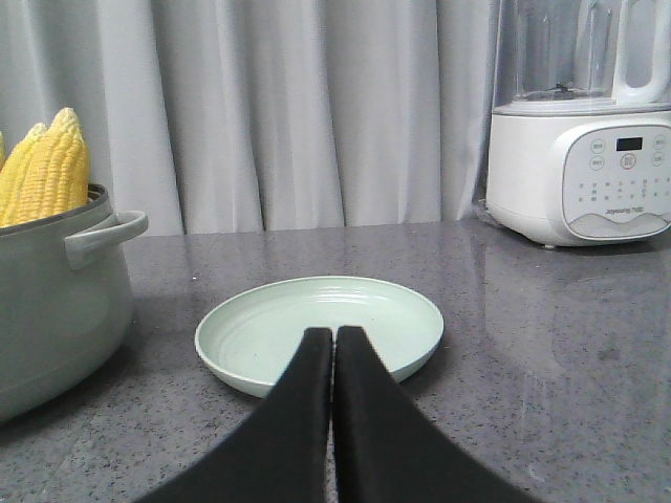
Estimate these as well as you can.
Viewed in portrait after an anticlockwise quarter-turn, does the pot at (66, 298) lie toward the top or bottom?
bottom
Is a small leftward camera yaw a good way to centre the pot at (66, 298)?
yes
